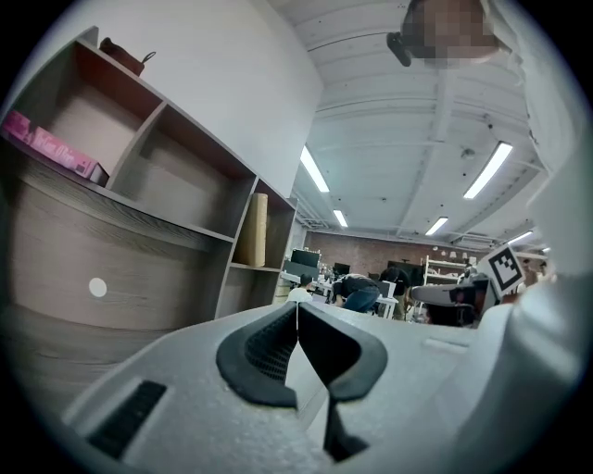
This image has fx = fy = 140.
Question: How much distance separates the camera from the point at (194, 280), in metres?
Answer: 0.385 m

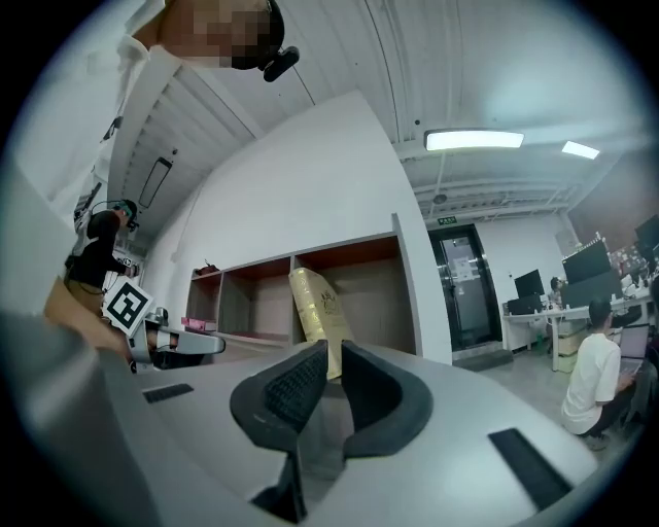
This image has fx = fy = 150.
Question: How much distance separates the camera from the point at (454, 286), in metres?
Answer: 2.601 m

